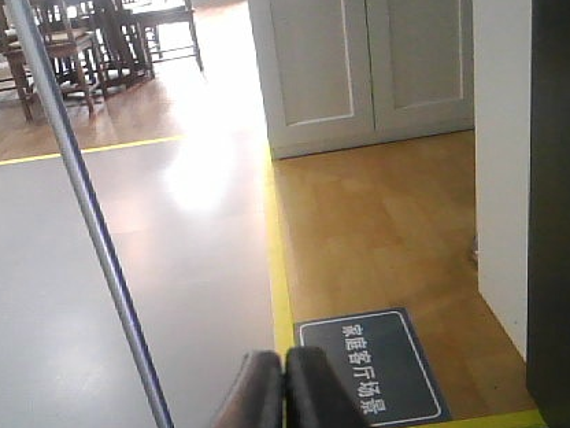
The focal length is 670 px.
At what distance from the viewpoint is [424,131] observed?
2.98 meters

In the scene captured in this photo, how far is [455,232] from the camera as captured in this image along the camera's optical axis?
2.13 meters

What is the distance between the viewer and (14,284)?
2287 millimetres

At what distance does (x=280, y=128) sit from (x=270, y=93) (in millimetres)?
158

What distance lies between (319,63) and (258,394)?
2.82m

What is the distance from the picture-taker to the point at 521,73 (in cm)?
128.2

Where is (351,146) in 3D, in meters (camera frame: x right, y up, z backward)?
(0.291, 0.299, -2.987)

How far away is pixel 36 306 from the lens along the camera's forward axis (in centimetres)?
212.8

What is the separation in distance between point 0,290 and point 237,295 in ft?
2.81

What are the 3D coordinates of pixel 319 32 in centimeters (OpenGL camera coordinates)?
(14.1, 73.9, -277.5)

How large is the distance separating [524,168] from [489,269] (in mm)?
420

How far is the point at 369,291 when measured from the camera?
190.9cm

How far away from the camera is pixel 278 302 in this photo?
1.93 m

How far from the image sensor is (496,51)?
1410 millimetres

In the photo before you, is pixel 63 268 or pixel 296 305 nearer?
pixel 296 305

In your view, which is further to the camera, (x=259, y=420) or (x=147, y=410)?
(x=147, y=410)

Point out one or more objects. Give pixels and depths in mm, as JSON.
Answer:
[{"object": "floor", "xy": [195, 181], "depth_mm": 2917}]
